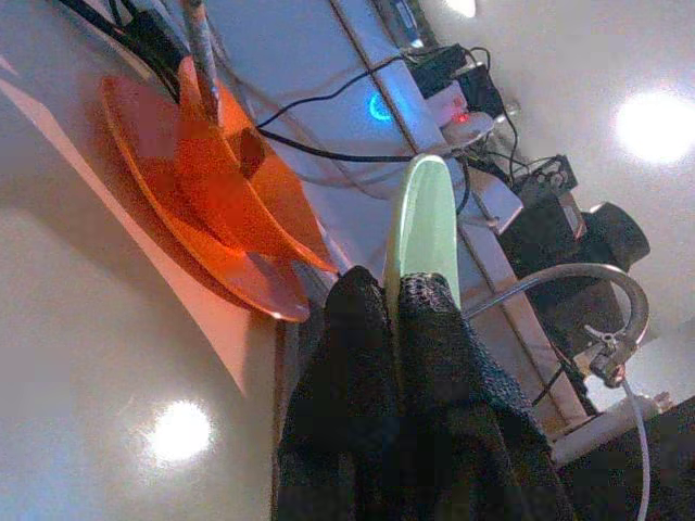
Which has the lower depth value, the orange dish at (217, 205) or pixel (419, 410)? It looks like pixel (419, 410) is nearer.
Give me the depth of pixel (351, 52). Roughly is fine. Pixel (351, 52) sits about 0.50 m away.
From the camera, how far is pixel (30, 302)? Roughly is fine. Maybe 0.15 m.
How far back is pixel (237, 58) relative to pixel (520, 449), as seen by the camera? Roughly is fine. My estimate is 0.43 m.
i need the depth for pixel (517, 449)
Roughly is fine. 0.06 m.
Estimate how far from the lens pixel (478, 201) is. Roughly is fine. 0.57 m.
